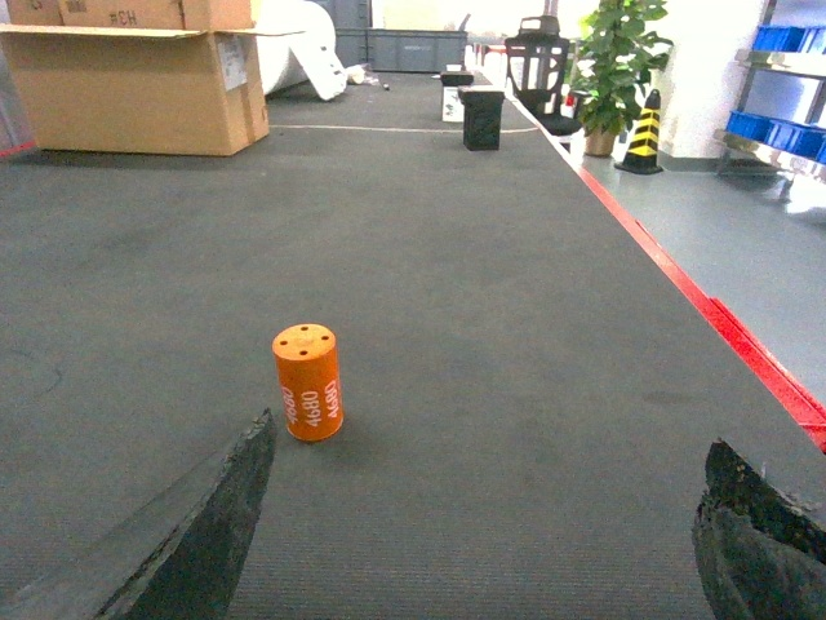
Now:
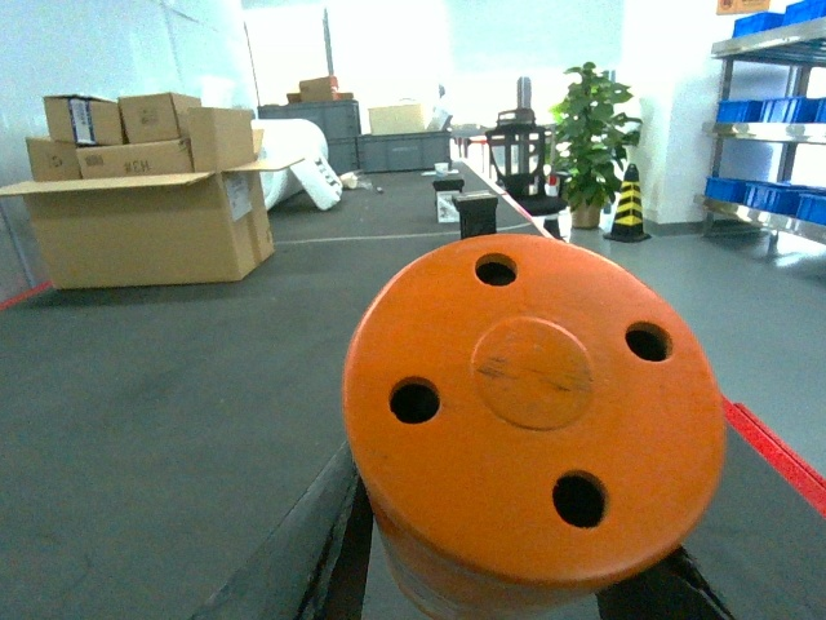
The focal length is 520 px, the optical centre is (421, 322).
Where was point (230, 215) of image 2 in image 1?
[222, 82]
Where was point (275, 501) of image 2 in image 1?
[245, 341]
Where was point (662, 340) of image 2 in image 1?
on the gripper
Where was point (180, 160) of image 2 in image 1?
[169, 15]
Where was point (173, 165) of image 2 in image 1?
[162, 20]
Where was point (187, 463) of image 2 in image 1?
[162, 304]
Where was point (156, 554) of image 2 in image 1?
[125, 374]
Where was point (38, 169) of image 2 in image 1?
[15, 11]
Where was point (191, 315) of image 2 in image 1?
[178, 182]
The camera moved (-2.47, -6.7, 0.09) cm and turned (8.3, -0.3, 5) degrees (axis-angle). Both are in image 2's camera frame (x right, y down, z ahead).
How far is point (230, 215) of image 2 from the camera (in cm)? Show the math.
Same point in image 1: (222, 82)
Lens distortion: small
Corrected for the turn = (222, 82) rotated by (-8.3, 0.3, -5) degrees = (219, 185)
Shift in y = 185 − 215 = -30 px
Pixels from centre = 185 − 322 = -137 px
Depth = (focal length × move down − pixels from centre × move ahead) / shift = (520 × (-6.7) − (-137) × 0.09) / (-30) = (-3484 − (-12.33)) / (-30) = -3471.67 / (-30) = 115.7 cm
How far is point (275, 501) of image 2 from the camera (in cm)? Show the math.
Same point in image 1: (245, 341)
Lens distortion: small
Corrected for the turn = (245, 341) rotated by (-8.3, 0.3, -5) degrees = (251, 433)
Shift in y = 433 − 501 = -68 px
Pixels from centre = 433 − 322 = 111 px
Depth = (focal length × move down − pixels from centre × move ahead) / shift = (520 × (-6.7) − 111 × 0.09) / (-68) = (-3484 − 9.99) / (-68) = -3493.99 / (-68) = 51.4 cm
